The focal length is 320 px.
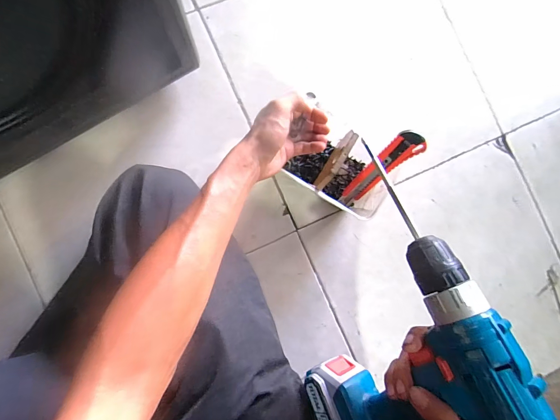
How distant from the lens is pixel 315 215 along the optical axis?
51.8 cm

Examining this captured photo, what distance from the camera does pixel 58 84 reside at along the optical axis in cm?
41.9

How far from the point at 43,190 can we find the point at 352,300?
1.661 feet

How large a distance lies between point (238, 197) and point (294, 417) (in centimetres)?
24.5

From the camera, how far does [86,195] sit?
48.2cm

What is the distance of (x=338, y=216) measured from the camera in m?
0.519

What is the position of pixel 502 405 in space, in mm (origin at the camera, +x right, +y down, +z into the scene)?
(168, 148, 242)

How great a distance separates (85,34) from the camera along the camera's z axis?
0.405 metres

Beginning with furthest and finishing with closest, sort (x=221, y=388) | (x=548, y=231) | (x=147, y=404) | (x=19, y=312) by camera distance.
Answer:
(x=548, y=231)
(x=19, y=312)
(x=221, y=388)
(x=147, y=404)

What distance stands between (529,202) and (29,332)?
2.709 feet

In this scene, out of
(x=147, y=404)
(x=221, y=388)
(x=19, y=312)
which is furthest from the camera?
(x=19, y=312)

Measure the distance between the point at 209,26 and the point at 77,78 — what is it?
0.221 m

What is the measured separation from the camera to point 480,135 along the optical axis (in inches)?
21.53

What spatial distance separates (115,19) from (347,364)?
1.733ft

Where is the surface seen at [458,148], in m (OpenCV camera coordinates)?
(0.304, -0.104, 0.544)

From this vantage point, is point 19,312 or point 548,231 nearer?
point 19,312

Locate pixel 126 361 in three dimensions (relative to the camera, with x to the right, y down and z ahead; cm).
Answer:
(-11.5, 11.3, 23.3)

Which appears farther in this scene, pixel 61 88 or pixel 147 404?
pixel 61 88

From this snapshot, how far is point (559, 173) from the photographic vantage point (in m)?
0.561

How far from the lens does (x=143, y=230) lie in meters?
0.366

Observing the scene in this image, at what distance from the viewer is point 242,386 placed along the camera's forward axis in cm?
32.4

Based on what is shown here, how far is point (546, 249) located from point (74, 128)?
0.795m

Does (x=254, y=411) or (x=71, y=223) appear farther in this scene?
(x=71, y=223)
